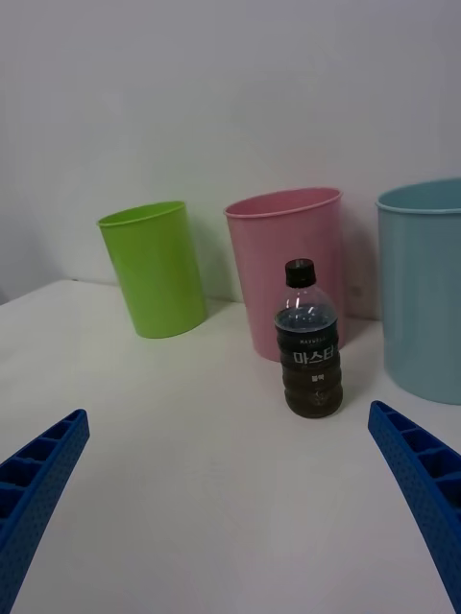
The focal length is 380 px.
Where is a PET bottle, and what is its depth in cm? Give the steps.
Position in the image: (309, 355)
Endpoints: (277, 341), (338, 336)
Span in the image = √((338 - 277)² + (341 - 336)²) = 61 px
Real span ≈ 6.6 cm
Distance from the camera = focal length · real span / span in the image = 380 · 6.6 / 61 = 41.1 cm
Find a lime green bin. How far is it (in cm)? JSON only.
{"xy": [155, 270], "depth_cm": 64.5}
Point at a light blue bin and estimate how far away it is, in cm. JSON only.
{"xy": [423, 289], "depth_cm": 38.1}
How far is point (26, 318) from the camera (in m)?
0.936
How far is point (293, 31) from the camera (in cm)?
50.5
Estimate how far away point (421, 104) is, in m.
0.460
